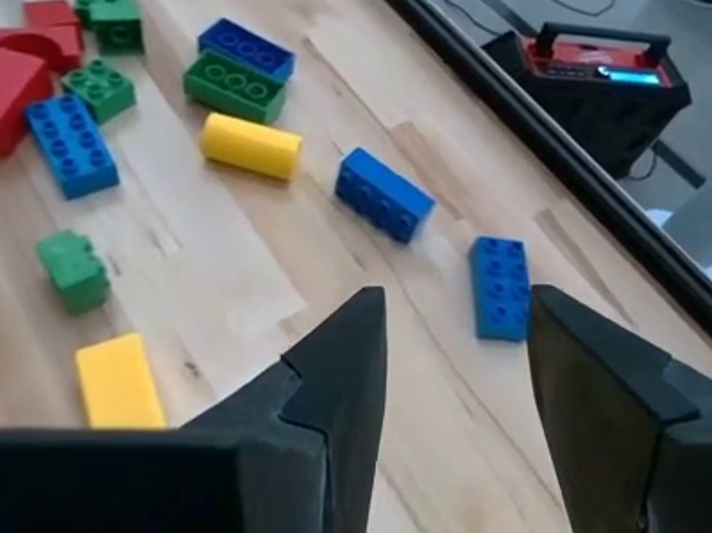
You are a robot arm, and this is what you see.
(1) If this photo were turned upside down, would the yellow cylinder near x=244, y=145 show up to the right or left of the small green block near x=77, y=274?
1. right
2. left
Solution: 2
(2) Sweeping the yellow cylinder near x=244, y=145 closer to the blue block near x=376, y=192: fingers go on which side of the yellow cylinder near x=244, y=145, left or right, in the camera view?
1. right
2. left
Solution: 2
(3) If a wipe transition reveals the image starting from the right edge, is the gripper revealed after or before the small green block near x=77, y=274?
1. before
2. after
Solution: 1
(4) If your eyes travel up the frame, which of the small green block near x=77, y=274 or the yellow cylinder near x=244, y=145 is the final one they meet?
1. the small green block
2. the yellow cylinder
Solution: 2
